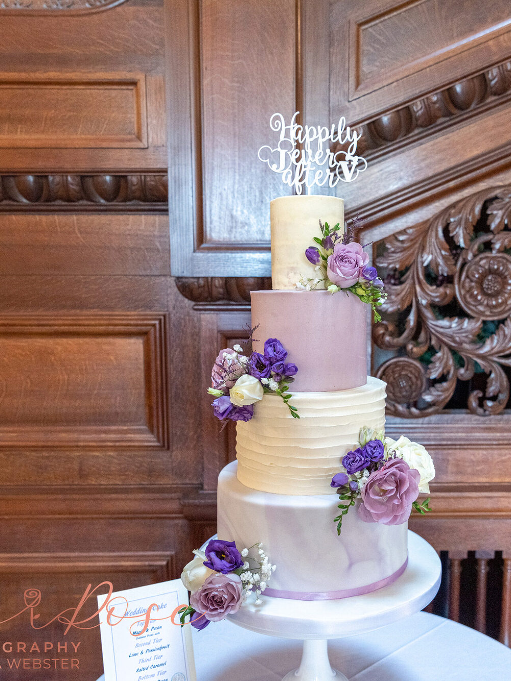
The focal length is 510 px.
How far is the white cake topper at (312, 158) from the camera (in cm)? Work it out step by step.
Edges: (259, 159), (365, 159)
Actual size ≈ 26.3 cm
Size in pixels = 365 − 259 = 106 px
Depth = focal length × actual size ÷ size in pixels = 510 × 26.3 ÷ 106 = 126.5 cm
